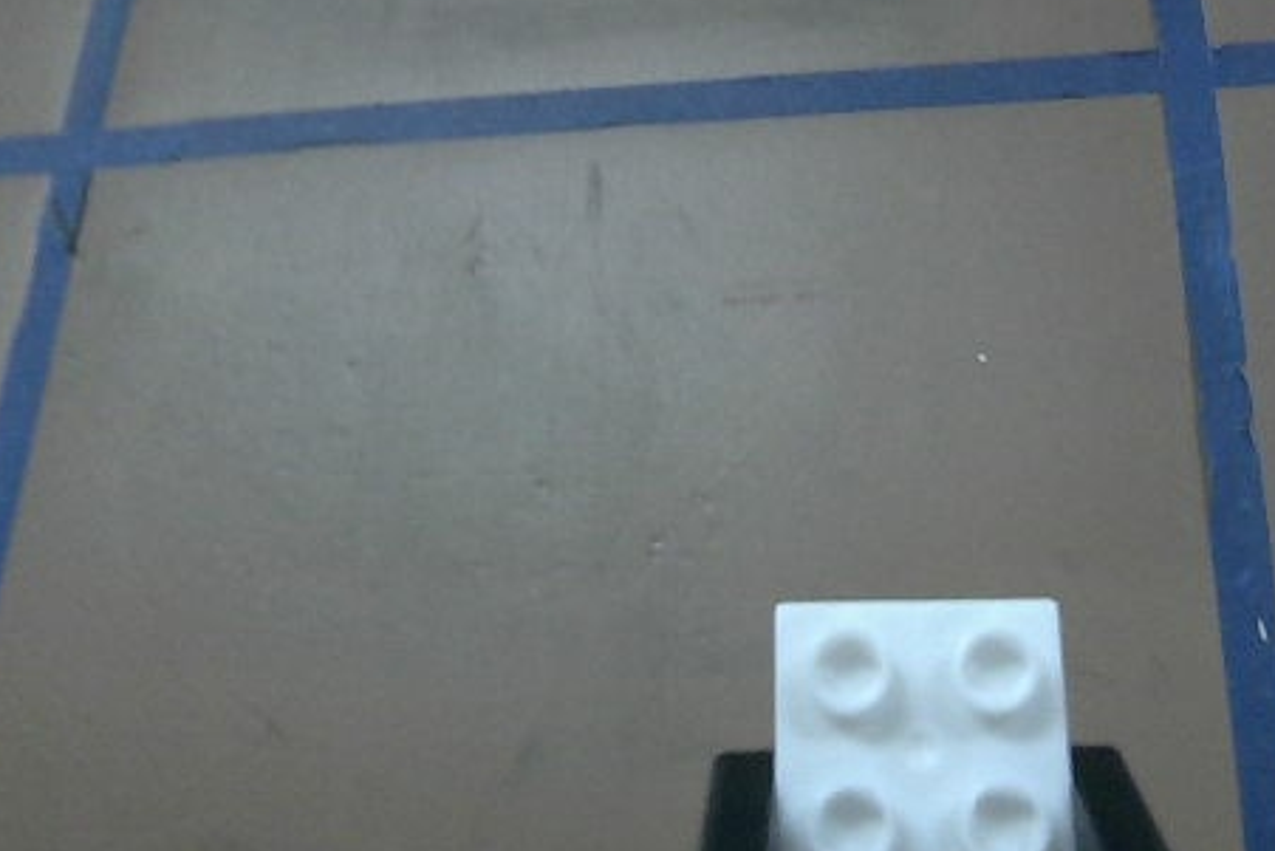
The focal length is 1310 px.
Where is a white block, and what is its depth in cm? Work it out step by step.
Position in the image: (923, 742)
Edge pixels: (775, 756), (1066, 751)
Span in pixels = √((1066 - 775)² + (756 - 751)²) = 291 px
True span ≈ 3.1 cm
Distance = focal length · true span / span in pixels = 1310 · 3.1 / 291 = 14.0 cm
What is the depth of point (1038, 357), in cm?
24.2
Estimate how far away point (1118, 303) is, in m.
0.243
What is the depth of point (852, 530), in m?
0.235
